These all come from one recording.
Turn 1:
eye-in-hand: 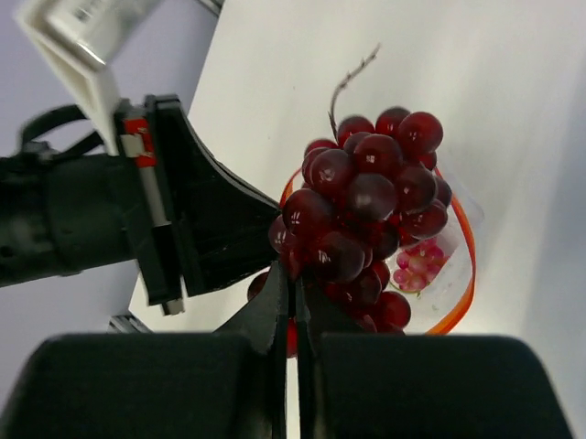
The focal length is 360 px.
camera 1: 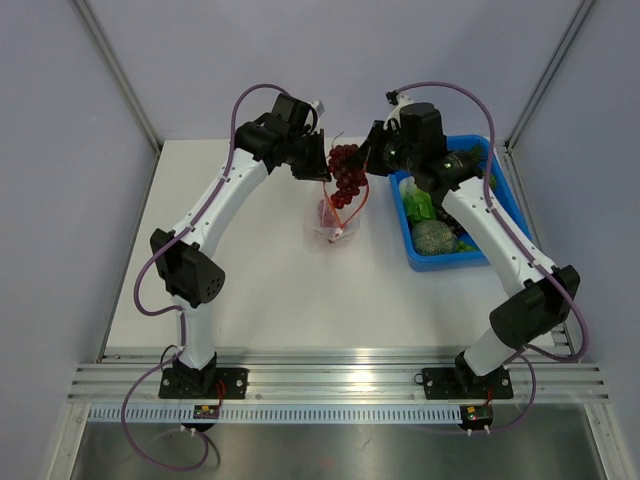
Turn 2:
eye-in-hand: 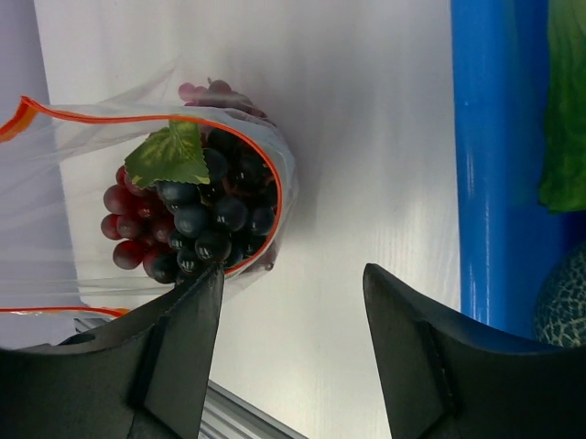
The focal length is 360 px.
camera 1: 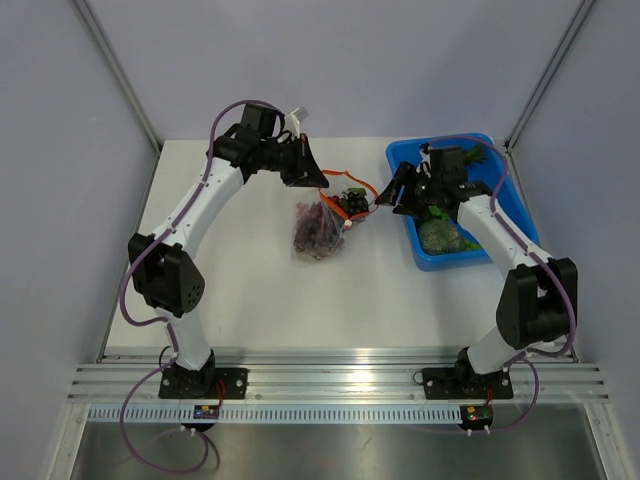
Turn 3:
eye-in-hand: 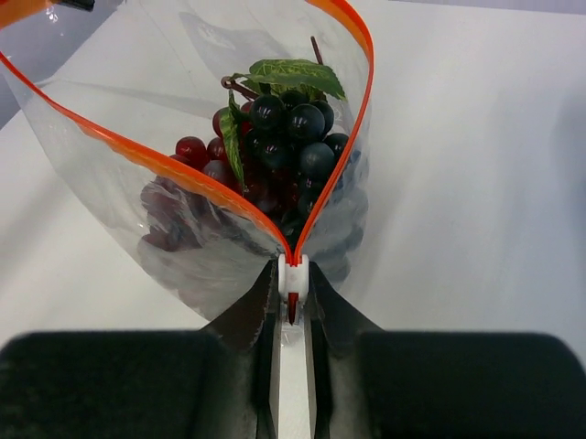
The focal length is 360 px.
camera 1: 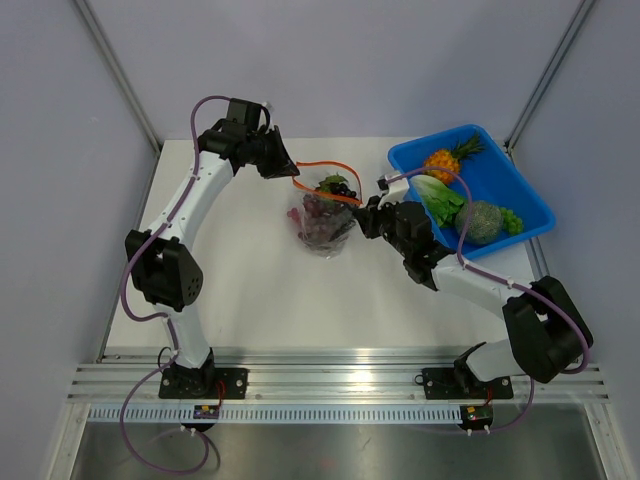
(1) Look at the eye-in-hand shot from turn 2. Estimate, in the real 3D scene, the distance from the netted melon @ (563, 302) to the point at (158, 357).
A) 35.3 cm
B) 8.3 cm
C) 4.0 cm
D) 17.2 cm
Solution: D
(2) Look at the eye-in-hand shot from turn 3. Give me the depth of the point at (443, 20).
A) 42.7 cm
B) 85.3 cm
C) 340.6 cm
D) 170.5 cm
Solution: A
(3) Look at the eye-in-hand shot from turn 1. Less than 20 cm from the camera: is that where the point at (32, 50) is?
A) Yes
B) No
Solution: B
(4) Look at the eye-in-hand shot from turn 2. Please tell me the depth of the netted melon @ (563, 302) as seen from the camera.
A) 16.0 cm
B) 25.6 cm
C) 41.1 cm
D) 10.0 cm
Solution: A
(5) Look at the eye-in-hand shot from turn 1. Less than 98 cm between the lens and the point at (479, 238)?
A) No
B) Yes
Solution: B
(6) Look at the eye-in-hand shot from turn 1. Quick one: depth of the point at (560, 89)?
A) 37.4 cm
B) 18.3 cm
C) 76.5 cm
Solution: A
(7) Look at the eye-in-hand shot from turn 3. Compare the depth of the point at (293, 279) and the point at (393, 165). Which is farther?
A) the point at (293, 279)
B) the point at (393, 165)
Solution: B
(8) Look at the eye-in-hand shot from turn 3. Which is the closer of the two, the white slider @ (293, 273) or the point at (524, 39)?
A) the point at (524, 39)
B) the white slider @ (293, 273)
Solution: B
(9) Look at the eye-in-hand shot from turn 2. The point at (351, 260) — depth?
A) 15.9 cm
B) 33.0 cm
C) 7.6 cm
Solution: B
